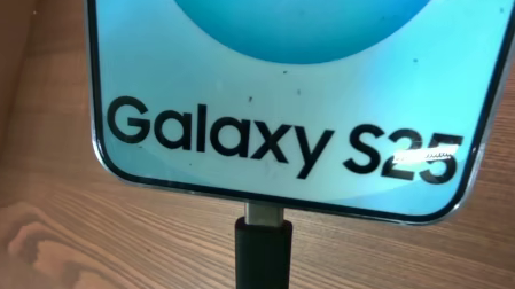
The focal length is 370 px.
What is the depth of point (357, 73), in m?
0.06
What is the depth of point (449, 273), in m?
0.30
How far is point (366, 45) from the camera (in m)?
0.06
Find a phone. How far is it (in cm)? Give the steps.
Position in the image: (302, 98)
Edges: (92, 105), (497, 105)
Apparent size = 497 - 92 = 405 px
True size ≈ 7.1 cm
Depth = focal length · true size / apparent size = 370 · 7.1 / 405 = 6.5 cm
